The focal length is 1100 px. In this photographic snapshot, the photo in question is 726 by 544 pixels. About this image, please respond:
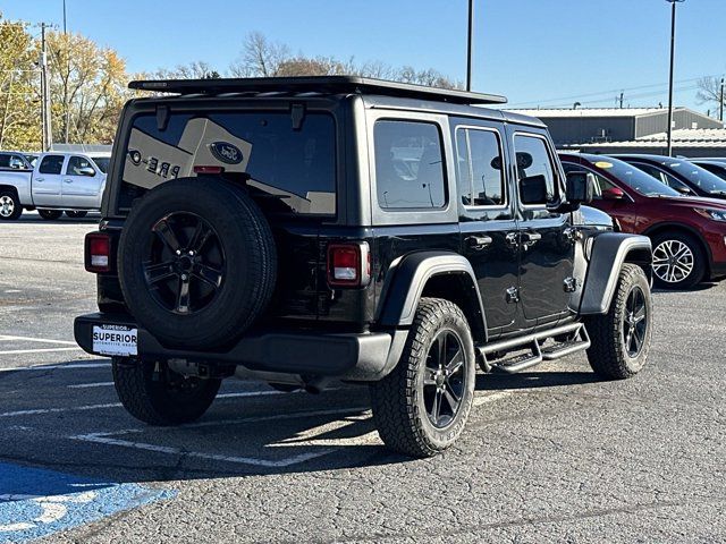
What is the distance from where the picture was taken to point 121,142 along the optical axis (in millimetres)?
6395

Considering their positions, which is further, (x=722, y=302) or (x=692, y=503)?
(x=722, y=302)

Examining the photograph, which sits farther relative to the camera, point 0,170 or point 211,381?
point 0,170

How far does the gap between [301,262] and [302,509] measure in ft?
4.23

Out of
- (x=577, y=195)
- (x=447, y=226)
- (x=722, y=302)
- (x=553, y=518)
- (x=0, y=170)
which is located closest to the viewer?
(x=553, y=518)

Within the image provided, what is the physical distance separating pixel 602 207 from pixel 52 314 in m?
7.23

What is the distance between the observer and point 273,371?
5680 mm

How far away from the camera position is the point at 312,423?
6.96 metres

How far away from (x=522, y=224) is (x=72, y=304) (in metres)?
6.95

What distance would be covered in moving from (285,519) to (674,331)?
681 cm

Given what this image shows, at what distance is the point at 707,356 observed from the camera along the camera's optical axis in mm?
9445

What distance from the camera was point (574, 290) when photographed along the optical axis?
7988mm

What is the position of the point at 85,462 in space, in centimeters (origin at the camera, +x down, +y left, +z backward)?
(103, 149, -595)

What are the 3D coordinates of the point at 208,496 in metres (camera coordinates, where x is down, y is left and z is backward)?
(1.09, 0.75, -5.36)

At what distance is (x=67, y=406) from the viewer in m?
7.36

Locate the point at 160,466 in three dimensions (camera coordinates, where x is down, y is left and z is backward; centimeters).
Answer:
(104, 108, -590)

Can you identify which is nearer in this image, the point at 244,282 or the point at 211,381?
the point at 244,282

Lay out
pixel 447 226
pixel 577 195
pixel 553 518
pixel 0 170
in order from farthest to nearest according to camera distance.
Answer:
pixel 0 170
pixel 577 195
pixel 447 226
pixel 553 518

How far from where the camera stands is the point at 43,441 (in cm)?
638

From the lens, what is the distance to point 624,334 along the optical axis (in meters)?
8.52

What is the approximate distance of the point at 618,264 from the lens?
8289 millimetres

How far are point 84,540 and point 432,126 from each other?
304 cm

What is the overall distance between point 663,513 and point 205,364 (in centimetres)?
245
